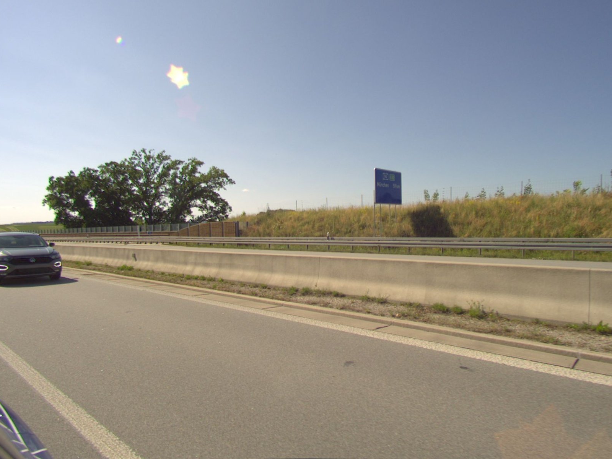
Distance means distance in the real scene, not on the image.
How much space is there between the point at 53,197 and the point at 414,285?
87.6 metres

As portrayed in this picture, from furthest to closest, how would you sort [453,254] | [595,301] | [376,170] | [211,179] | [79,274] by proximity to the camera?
[211,179] → [376,170] → [453,254] → [79,274] → [595,301]

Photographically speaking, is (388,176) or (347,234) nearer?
(388,176)

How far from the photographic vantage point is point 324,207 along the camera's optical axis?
114 ft

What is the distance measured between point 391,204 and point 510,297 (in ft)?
72.8

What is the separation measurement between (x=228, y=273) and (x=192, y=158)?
2661 inches

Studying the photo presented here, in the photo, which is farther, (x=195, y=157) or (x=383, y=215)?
(x=195, y=157)

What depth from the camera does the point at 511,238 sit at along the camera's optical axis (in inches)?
723

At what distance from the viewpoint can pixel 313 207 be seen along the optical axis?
36333 mm

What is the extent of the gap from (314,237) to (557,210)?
1692cm

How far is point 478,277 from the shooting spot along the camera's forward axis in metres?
6.28

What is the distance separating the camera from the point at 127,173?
70.5 metres

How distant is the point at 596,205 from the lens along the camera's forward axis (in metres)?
20.5

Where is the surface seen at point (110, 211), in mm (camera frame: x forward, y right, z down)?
(74507, -37918, -3418)

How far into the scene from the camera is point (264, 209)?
132ft

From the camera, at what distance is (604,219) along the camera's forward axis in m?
19.4

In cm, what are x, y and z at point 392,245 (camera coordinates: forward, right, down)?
(2243, 512, 94)

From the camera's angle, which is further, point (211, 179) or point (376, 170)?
point (211, 179)

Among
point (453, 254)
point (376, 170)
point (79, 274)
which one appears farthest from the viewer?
point (376, 170)

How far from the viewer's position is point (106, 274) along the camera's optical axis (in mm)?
13674

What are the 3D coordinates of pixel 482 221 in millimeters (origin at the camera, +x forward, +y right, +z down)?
(23588, 11008, -489)

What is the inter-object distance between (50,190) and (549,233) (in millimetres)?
85271

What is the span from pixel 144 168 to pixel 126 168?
5608 millimetres
